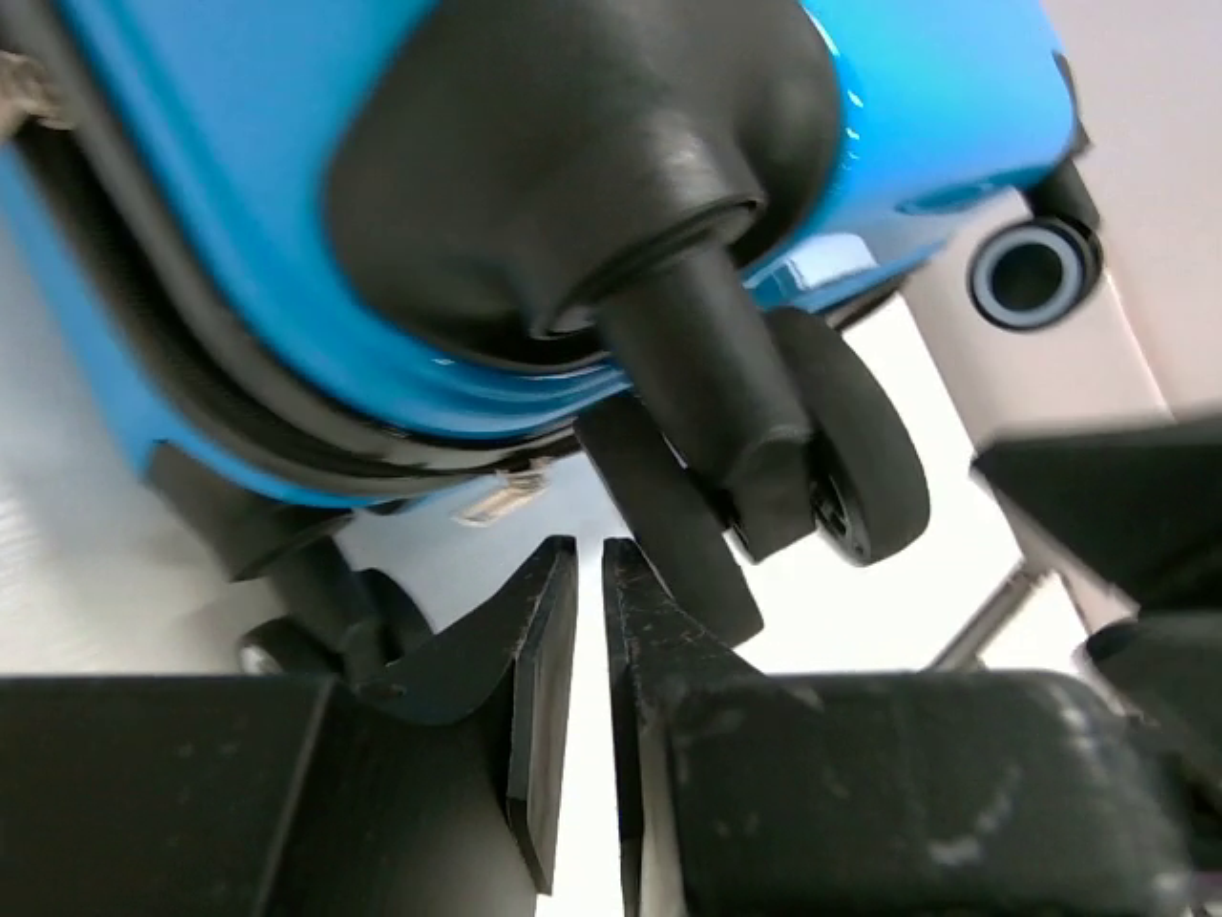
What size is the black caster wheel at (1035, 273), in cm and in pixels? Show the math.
Actual size ≈ 5.4 cm
Endpoints: (1035, 218), (1035, 329)
Size in the image = 329 - 218 = 111 px
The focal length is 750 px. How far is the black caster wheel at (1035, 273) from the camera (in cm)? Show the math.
Distance from the camera = focal length × actual size / size in the image = 750 × 5.4 / 111 = 36.5 cm
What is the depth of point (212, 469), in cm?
21.4
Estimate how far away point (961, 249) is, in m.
0.672
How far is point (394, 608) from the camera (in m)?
0.248
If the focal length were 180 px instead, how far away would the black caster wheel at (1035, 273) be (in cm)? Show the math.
Distance from the camera = focal length × actual size / size in the image = 180 × 5.4 / 111 = 8.8 cm
